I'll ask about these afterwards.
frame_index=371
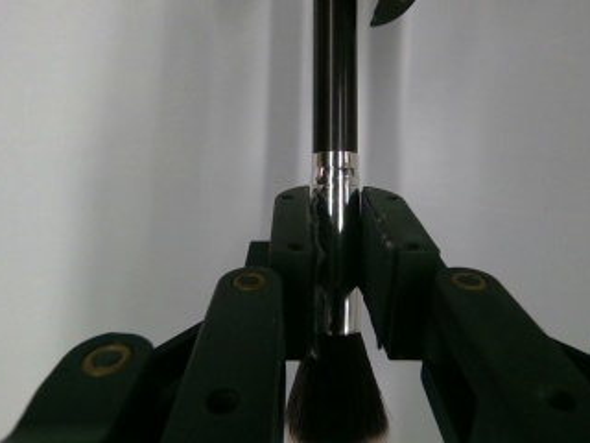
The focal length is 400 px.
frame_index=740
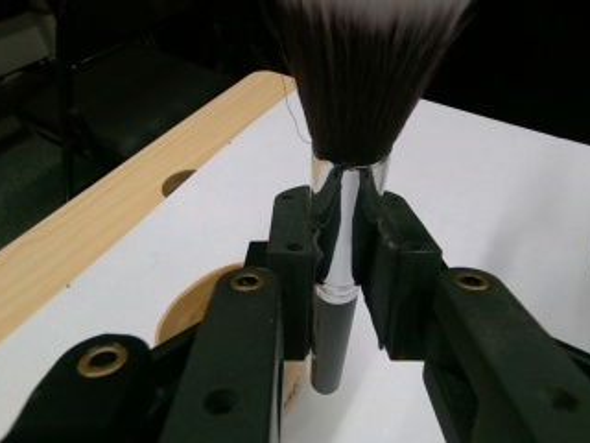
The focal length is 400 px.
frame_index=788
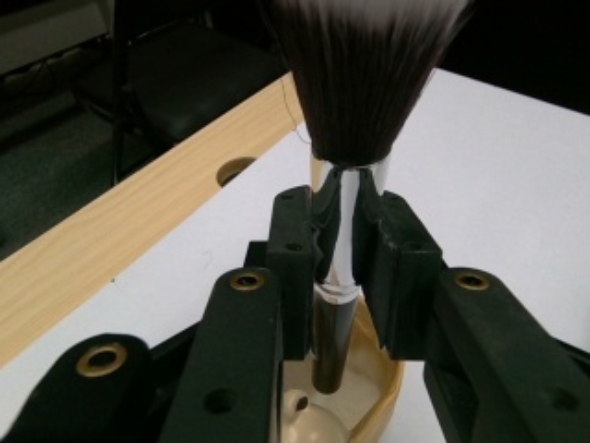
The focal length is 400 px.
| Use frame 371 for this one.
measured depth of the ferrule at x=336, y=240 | 9.1 centimeters |
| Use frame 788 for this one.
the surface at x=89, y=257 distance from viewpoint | 31.9 centimeters |
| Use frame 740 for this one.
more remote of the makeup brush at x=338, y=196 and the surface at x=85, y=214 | the surface at x=85, y=214 |
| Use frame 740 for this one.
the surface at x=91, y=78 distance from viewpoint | 94.2 centimeters |
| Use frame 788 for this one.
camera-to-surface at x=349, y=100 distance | 7.0 centimeters |
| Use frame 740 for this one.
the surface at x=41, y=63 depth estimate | 161.2 centimeters |
